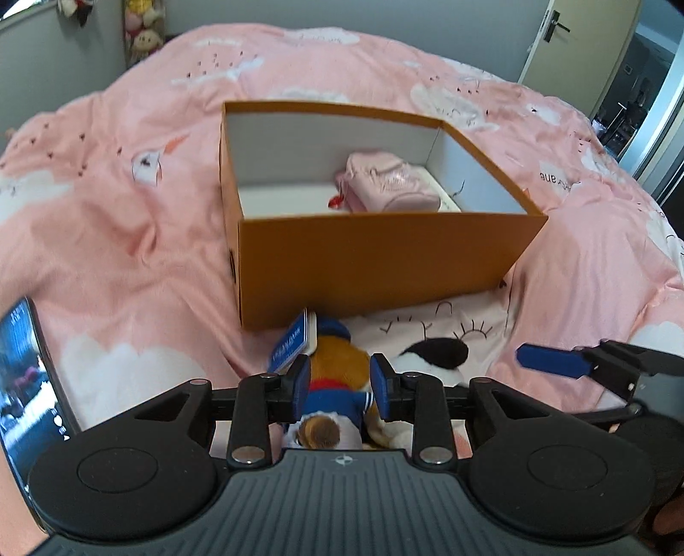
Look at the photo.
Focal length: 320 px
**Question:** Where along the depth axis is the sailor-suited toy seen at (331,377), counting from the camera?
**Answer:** 8.3 in

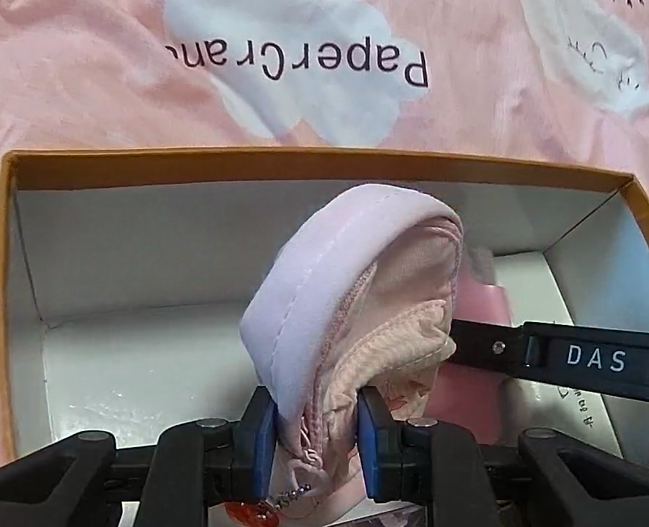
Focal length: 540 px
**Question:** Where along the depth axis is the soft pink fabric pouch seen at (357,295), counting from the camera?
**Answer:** 5.2 in

